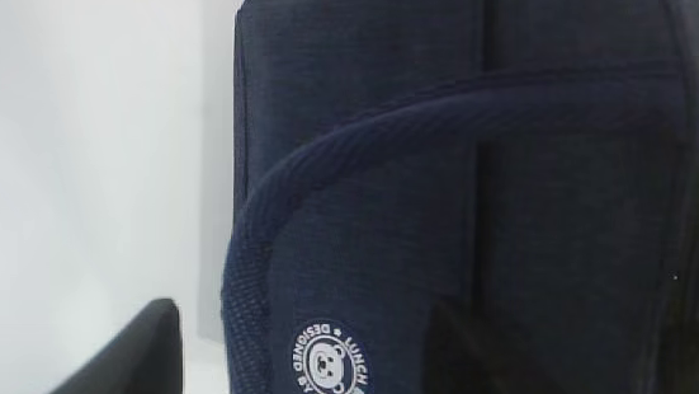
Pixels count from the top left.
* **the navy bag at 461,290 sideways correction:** right 3 centimetres
